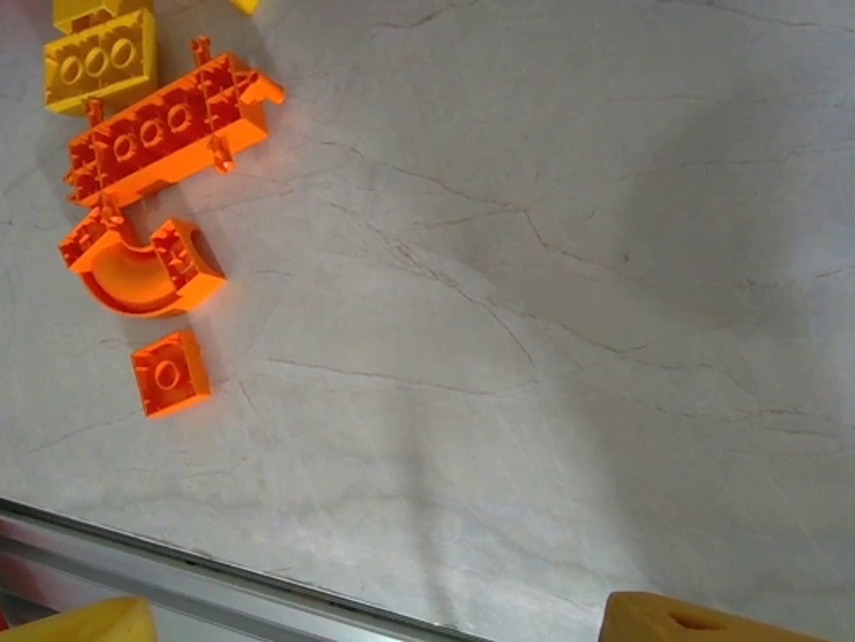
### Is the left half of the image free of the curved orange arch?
no

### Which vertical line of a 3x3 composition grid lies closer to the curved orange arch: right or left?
left

